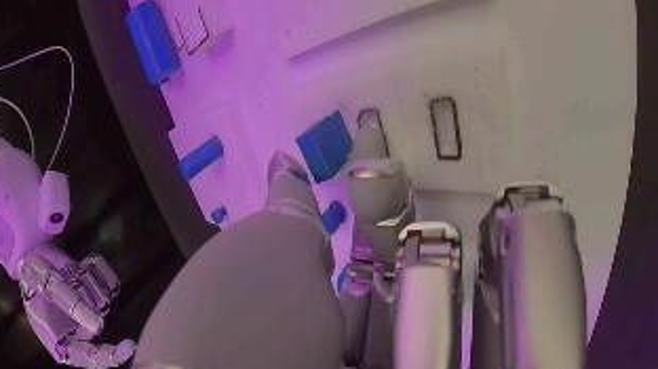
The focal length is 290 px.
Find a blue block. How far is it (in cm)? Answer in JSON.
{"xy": [146, 24], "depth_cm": 21.4}
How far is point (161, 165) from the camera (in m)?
0.455
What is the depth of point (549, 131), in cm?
8.9
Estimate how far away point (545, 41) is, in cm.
7.7
